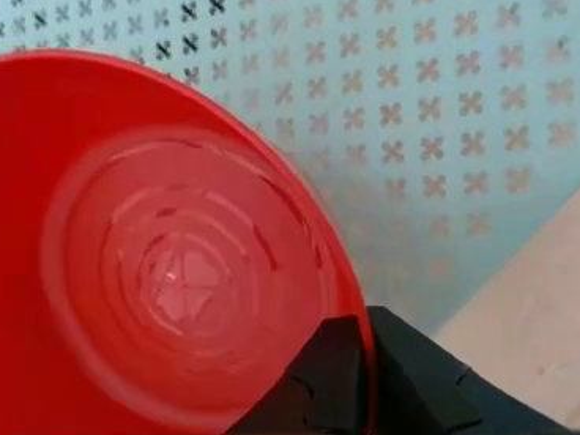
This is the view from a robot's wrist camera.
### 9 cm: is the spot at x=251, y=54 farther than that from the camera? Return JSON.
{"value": true}

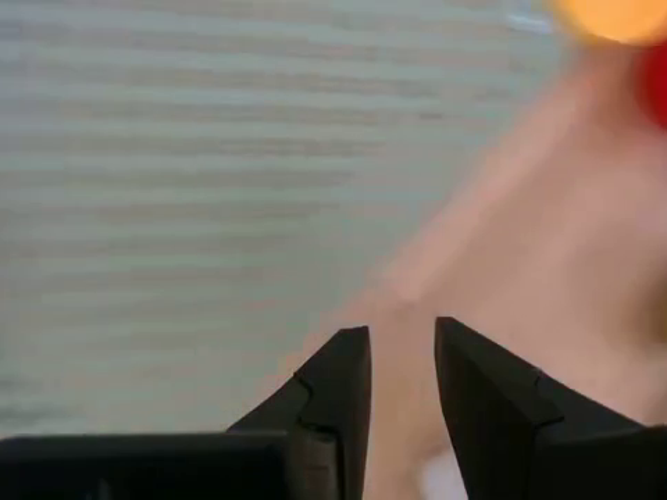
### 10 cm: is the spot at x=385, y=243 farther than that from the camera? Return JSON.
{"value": true}

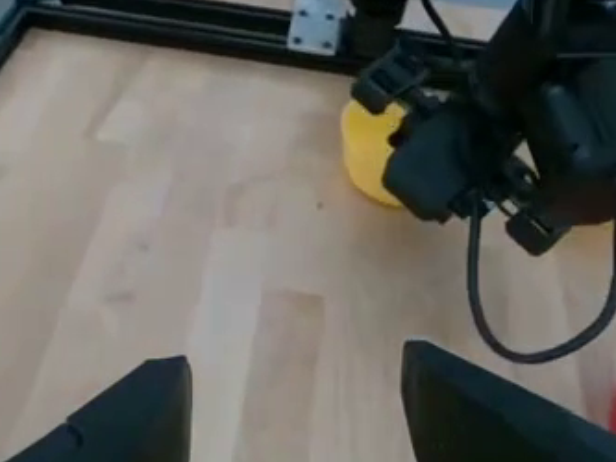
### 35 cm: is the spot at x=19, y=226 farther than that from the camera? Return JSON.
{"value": true}

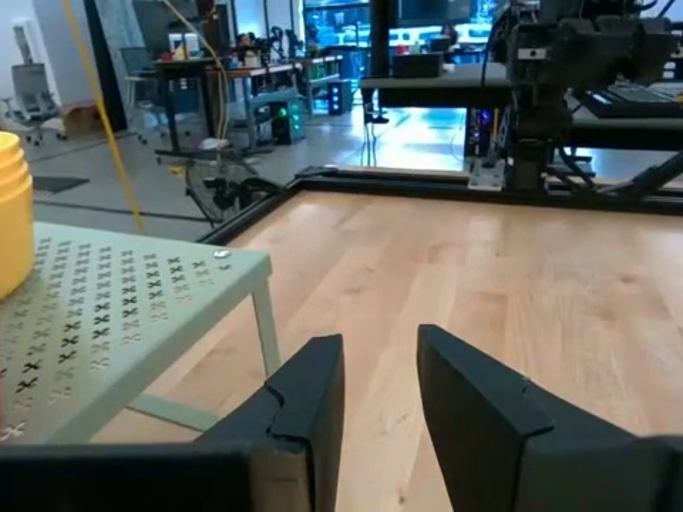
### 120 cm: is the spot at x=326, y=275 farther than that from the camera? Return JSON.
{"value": false}

